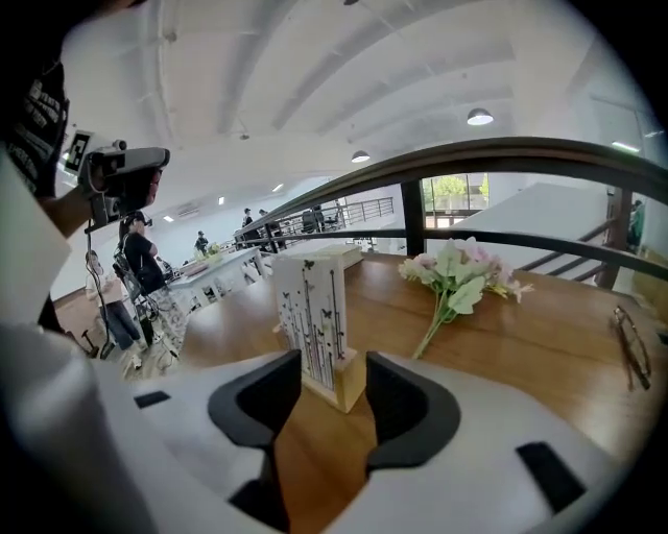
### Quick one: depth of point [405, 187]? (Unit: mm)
That's 410 millimeters.

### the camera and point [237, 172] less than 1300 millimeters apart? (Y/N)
N.

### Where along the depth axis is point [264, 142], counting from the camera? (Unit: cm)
That's 336.0 centimeters.

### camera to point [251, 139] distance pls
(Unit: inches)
The depth is 123.3 inches.

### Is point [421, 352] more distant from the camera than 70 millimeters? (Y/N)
Y.

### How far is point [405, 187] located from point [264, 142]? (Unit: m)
It's about 4.896 meters.

